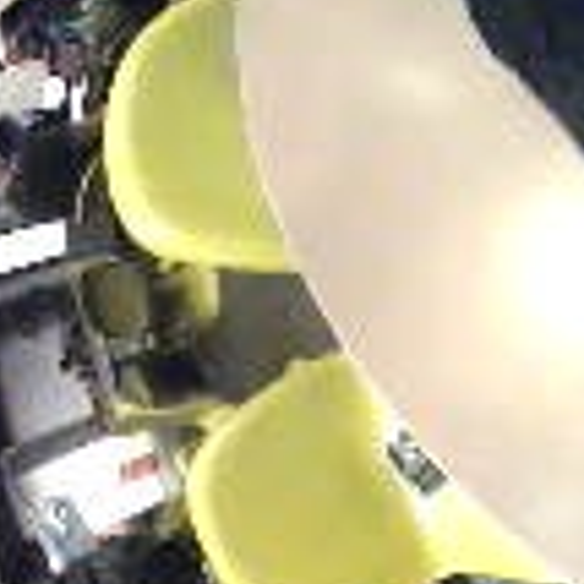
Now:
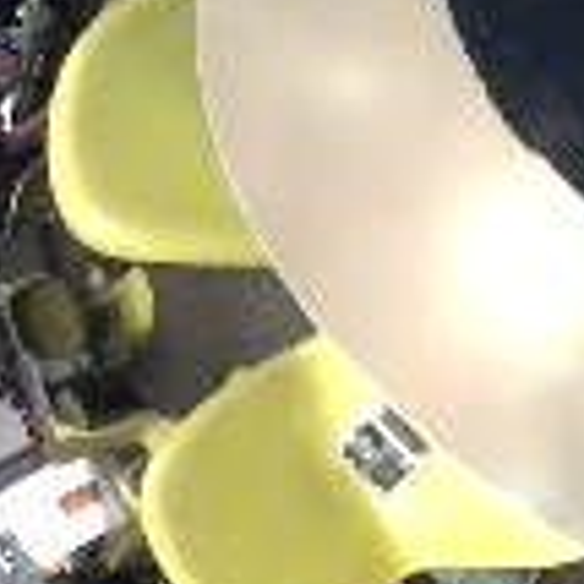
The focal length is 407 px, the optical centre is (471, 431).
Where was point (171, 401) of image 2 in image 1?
[234, 386]
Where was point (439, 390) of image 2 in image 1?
[451, 422]
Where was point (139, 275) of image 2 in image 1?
[207, 263]
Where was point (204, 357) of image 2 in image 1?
[268, 346]
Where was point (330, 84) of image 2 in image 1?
[355, 111]
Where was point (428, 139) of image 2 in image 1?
[443, 173]
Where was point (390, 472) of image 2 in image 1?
[431, 475]
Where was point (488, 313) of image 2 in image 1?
[497, 354]
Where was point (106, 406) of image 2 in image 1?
[168, 386]
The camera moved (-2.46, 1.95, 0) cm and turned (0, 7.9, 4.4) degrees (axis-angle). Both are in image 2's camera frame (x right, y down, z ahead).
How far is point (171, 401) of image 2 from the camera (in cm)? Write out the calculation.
In image 1: (234, 386)
Lens distortion: too large to triangulate
Depth by eye ≈ 235.2 cm
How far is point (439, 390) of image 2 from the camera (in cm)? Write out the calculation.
In image 1: (451, 422)
Lens distortion: small
Without the rotation = (451, 422) rotated by (0, -7.9, -4.4) degrees = (393, 426)
Disparity in x = 393 - 439 = -46 px
Pixels from centre = 393 - 471 = -78 px
Depth = (focal length · move right - pixels from centre · move ahead) / disparity = (407 · (-2.46) - (-78) · 0) / (-46) = (-1001.22 - 0) / (-46) = -1001.22 / (-46) = 21.8 cm
